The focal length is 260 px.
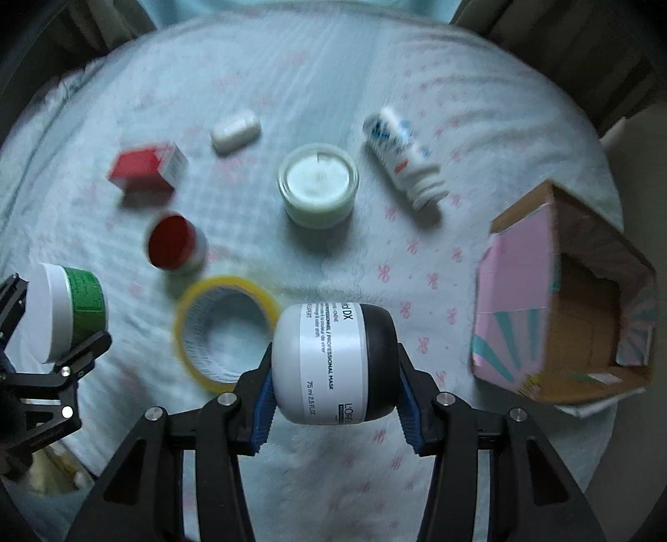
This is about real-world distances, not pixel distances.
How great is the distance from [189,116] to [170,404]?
35.0 cm

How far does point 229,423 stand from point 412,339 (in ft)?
0.60

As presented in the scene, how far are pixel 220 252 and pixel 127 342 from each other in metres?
0.15

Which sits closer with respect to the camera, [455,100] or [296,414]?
[296,414]

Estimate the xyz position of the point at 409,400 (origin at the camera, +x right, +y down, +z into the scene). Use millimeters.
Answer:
(26, 40, 78)

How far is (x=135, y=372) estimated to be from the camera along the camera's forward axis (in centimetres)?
20.3

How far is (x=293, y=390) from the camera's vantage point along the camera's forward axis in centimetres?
8.4

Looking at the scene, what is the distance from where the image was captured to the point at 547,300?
0.13m

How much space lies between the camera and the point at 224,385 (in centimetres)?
17.6

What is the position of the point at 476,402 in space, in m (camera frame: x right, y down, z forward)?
(0.144, 0.118, 0.207)

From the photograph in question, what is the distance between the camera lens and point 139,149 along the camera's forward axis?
20.2 cm

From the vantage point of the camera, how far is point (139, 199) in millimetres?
232

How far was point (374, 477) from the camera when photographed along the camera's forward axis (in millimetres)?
194

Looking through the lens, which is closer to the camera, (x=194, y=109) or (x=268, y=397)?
(x=268, y=397)

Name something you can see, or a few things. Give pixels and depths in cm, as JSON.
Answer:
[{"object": "small white case", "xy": [236, 129], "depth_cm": 22.9}, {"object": "white bottle", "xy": [404, 159], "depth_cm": 20.2}, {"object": "bed cover", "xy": [417, 259], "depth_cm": 22.9}, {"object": "red-lidded jar", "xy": [175, 246], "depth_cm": 19.2}, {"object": "yellow tape roll", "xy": [225, 329], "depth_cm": 21.7}, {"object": "pale green jar", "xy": [319, 188], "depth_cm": 19.8}]

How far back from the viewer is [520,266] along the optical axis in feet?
0.54

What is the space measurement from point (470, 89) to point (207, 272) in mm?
438
